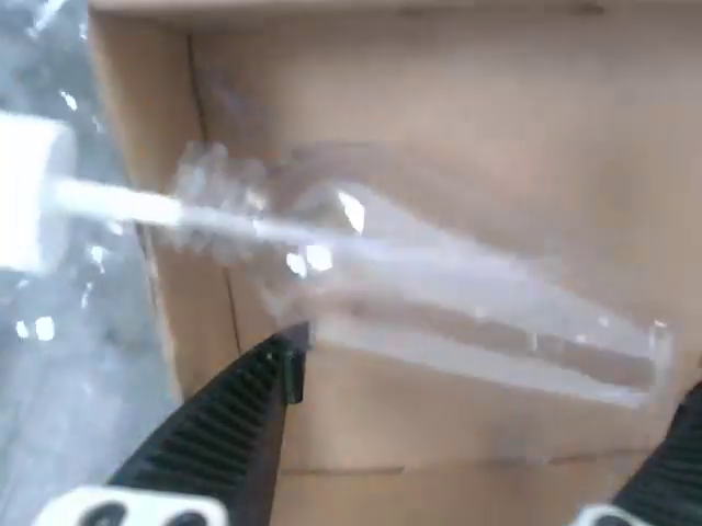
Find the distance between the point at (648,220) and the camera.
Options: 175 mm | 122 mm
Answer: 175 mm
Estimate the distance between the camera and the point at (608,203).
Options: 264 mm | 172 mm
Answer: 172 mm
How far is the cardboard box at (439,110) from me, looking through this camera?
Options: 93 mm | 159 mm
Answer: 159 mm
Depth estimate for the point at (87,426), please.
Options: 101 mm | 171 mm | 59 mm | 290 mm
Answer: 171 mm
